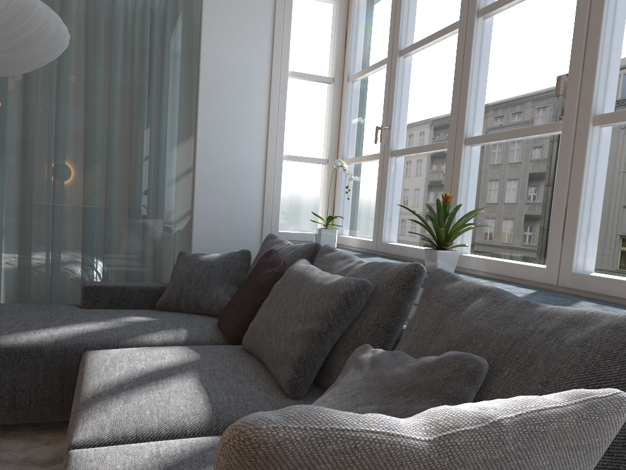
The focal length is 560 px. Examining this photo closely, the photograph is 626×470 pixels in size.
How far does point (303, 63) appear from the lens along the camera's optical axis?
30.6 metres

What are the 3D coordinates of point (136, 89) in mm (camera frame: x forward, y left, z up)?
(3358, 1041, 851)

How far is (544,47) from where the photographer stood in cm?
2423

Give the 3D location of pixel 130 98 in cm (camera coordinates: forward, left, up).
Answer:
(335, 108, 80)

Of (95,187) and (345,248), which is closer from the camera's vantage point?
(95,187)

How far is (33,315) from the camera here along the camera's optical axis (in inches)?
104

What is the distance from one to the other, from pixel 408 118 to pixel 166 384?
1055 inches

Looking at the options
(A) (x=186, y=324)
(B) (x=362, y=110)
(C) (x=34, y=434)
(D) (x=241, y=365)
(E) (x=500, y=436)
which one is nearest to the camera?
(E) (x=500, y=436)

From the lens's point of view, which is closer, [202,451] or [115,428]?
[202,451]

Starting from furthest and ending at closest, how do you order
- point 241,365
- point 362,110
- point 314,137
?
point 362,110 → point 314,137 → point 241,365

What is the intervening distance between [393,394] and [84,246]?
2626mm

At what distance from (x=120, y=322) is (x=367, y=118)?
26.4 metres

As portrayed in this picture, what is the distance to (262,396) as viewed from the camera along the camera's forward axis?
1.70 m

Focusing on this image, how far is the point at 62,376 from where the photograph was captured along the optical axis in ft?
7.31

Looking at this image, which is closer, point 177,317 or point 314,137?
point 177,317

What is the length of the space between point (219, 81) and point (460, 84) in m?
1.61

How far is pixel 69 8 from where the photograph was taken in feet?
10.6

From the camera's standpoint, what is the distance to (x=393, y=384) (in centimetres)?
121

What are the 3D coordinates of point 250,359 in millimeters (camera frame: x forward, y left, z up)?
(2119, 241, -479)

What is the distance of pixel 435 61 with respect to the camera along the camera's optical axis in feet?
86.7

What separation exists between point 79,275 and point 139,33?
4.80ft

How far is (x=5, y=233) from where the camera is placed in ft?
10.4

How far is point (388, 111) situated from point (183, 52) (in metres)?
1.30
